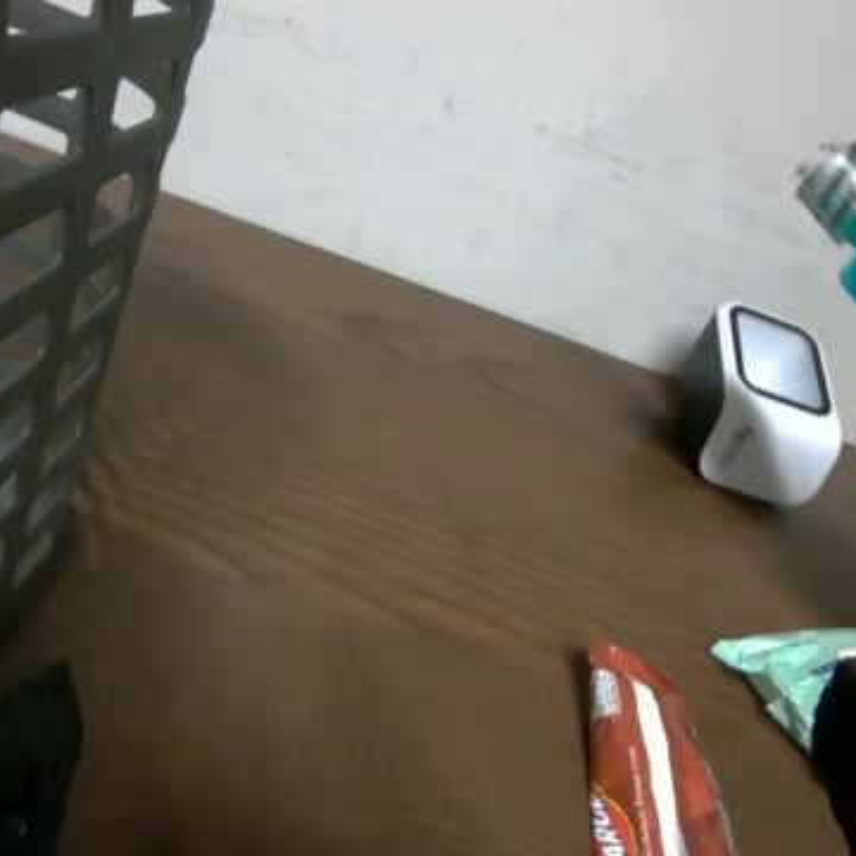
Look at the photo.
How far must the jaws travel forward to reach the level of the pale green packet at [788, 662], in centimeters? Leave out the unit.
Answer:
20.5
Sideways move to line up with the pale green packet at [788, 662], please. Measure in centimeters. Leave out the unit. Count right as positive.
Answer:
16.2
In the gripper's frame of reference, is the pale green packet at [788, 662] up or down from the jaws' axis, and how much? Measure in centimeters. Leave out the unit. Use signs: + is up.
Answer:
-18.5
